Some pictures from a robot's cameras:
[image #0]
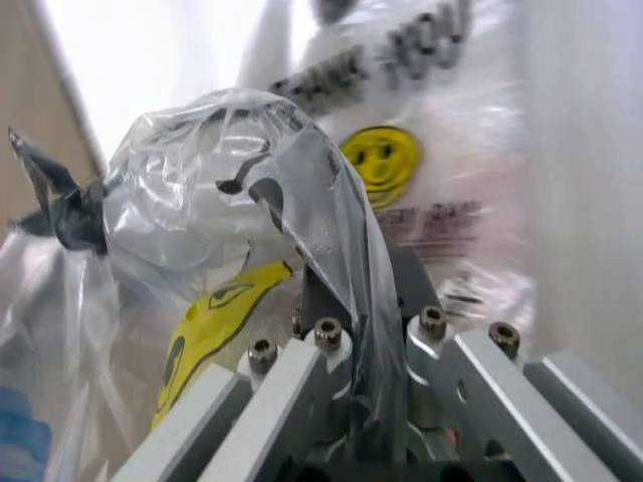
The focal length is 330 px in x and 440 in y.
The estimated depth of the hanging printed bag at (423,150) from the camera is 356 mm.
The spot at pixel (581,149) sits 305 mm from the camera.
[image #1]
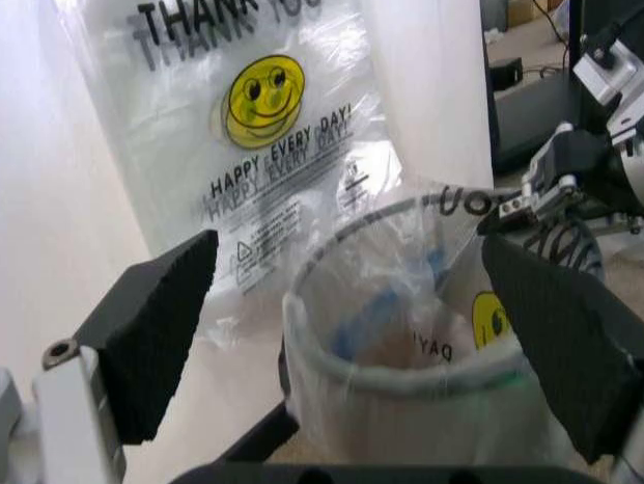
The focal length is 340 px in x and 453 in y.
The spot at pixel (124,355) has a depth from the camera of 74 mm.
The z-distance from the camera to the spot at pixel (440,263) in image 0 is 379 mm.
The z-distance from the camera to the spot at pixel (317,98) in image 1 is 455 mm.
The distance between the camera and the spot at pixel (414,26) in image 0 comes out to 324 mm.
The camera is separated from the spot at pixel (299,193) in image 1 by 451 mm.
